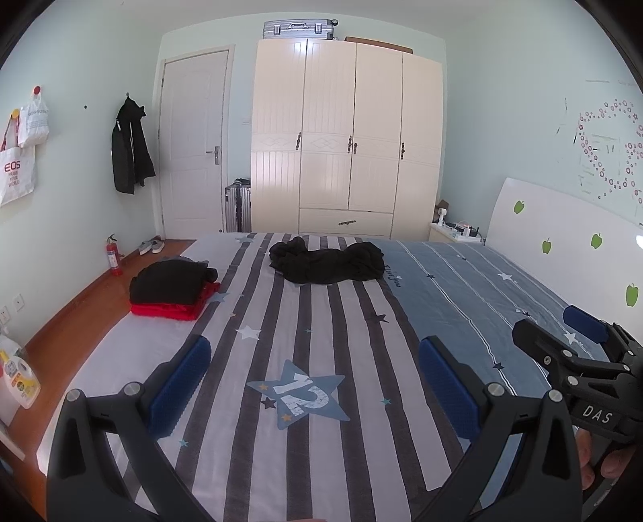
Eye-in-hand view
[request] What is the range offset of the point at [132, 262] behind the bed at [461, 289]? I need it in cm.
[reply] 107.0 centimeters
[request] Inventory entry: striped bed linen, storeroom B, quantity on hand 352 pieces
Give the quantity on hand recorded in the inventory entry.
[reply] 352 pieces
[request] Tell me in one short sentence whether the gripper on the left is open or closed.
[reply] The left gripper is open.
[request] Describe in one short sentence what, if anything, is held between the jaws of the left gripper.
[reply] The left gripper is holding nothing between its jaws.
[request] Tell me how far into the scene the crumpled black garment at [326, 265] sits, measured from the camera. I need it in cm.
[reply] 99.7 centimeters
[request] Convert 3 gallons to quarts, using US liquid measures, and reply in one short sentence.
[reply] Three US gallons equal 12 quarts.
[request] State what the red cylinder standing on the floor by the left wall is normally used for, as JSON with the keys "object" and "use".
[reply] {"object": "fire extinguisher", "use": "putting out small fires"}
